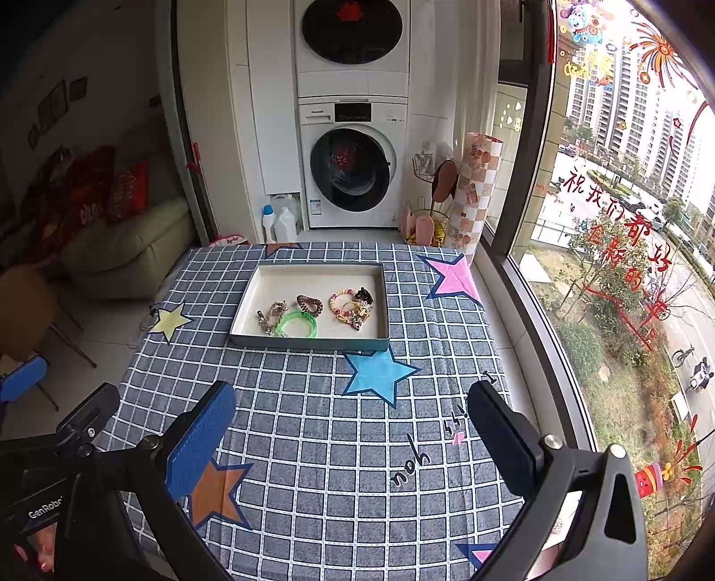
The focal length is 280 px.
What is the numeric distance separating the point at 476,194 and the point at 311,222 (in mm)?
1064

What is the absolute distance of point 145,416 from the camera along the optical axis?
14.83 inches

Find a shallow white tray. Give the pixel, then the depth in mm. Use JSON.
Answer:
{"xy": [309, 343], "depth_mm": 479}

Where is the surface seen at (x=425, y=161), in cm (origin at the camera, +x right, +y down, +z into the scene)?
(41.3, -78.9, 132.1)

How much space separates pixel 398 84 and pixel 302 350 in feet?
4.663

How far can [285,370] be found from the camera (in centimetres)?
46.2

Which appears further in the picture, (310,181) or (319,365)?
(310,181)

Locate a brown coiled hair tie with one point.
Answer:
(309, 304)

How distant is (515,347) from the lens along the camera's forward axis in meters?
1.138

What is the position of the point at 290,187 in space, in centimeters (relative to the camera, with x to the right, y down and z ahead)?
(-37.2, -73.7, 158.2)

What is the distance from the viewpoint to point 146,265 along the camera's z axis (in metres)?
1.084

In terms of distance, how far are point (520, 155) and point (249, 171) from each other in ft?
4.467

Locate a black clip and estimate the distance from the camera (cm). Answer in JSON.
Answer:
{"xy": [363, 295], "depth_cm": 56.8}

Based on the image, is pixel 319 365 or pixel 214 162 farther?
pixel 214 162

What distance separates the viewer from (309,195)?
1602 millimetres

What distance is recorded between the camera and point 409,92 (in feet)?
3.711

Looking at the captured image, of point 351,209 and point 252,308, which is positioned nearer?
point 252,308

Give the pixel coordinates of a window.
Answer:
[626, 224]

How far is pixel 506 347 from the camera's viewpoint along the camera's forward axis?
116.8 cm

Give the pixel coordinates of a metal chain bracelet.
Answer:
[271, 314]

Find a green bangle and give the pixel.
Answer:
(296, 325)

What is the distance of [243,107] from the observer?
42.37 inches

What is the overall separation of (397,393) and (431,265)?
35.4 cm
